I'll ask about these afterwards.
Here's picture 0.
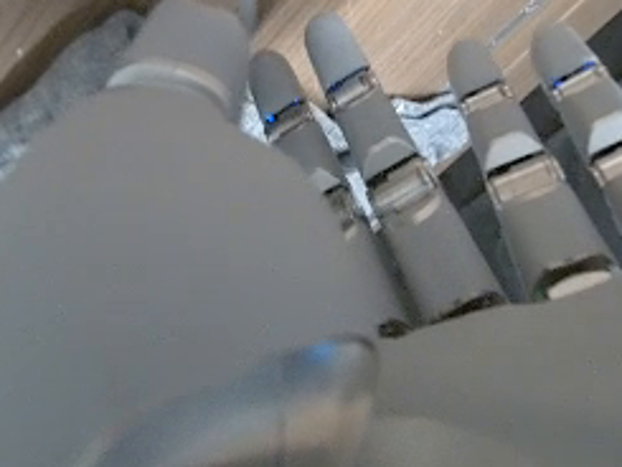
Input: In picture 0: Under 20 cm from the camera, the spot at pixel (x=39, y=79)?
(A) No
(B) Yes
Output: (B) Yes
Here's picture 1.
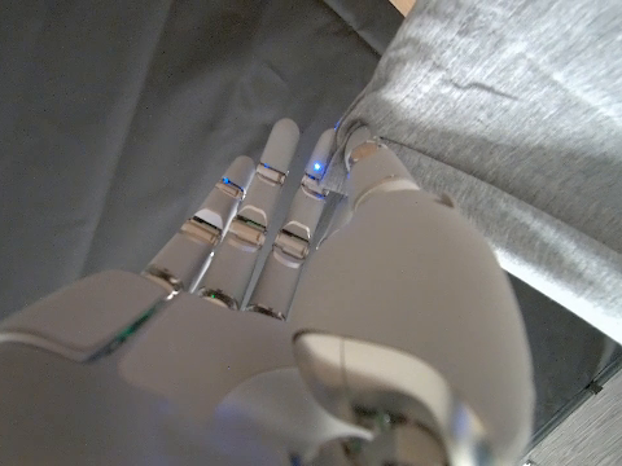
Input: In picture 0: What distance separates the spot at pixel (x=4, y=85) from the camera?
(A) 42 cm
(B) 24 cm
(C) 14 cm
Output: (C) 14 cm
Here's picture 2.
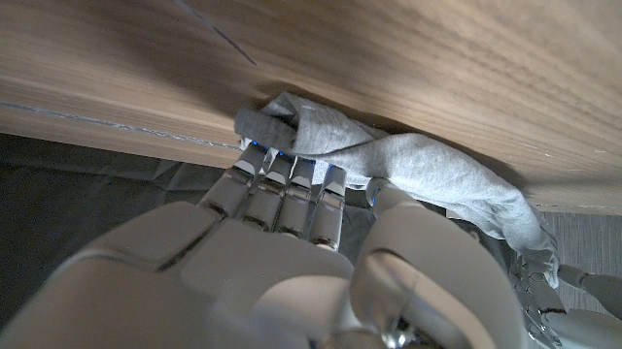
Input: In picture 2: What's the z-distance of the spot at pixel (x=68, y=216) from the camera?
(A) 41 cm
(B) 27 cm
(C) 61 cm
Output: (A) 41 cm
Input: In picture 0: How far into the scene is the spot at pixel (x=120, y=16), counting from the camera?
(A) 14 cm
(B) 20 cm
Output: (A) 14 cm
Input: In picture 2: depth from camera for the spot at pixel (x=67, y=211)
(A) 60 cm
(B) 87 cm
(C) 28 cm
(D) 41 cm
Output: (D) 41 cm
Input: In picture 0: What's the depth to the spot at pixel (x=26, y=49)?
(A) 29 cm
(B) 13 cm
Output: (B) 13 cm
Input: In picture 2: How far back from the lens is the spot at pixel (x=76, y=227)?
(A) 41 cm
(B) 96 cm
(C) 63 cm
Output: (A) 41 cm
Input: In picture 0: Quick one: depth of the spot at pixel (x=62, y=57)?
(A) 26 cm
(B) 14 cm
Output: (B) 14 cm
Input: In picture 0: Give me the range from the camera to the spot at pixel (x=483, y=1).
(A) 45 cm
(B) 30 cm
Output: (B) 30 cm
